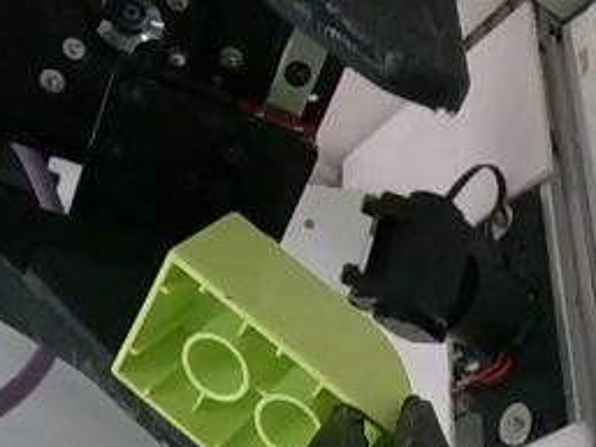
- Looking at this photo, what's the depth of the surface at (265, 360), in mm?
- 154 mm
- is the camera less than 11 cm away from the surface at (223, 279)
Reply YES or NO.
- NO
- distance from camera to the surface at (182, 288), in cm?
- 16 cm
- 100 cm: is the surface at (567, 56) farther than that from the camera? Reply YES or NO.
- NO
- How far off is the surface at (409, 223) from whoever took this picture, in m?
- 0.57 m
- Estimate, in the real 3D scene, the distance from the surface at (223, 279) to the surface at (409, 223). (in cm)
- 42 cm
